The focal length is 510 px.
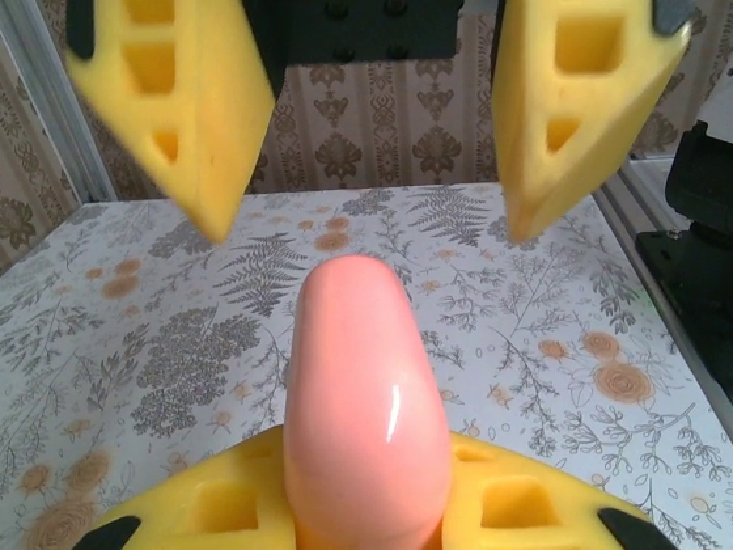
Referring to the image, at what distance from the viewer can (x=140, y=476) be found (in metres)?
0.354

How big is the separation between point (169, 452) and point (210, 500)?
33.8 cm

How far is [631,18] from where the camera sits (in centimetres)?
8.1

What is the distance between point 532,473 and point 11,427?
0.463m

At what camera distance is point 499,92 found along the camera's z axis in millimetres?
112

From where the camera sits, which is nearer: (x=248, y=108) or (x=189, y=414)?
(x=248, y=108)

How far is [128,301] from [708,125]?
53.6cm

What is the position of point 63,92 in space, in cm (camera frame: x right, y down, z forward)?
(-43.3, -26.0, 71.2)

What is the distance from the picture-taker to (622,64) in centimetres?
8.1

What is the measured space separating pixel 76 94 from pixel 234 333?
1.649 ft

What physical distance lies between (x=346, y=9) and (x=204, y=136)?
0.227ft

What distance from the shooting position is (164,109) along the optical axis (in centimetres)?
8.8

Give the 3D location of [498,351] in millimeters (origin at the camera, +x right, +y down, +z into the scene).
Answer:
(108, 63, 419)

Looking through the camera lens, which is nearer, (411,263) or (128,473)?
(128,473)

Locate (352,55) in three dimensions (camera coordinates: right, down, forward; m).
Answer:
(-0.004, -0.064, 0.147)

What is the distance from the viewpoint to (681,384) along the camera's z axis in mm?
372

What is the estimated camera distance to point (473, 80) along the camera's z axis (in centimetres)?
65.3

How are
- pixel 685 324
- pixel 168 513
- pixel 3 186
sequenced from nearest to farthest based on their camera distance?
1. pixel 168 513
2. pixel 685 324
3. pixel 3 186

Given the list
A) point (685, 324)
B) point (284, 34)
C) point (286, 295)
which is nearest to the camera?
point (284, 34)

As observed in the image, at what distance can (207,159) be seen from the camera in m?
0.092

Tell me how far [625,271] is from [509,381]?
18.7 cm

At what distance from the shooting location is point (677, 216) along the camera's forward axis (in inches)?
21.75

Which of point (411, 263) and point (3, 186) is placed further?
point (3, 186)
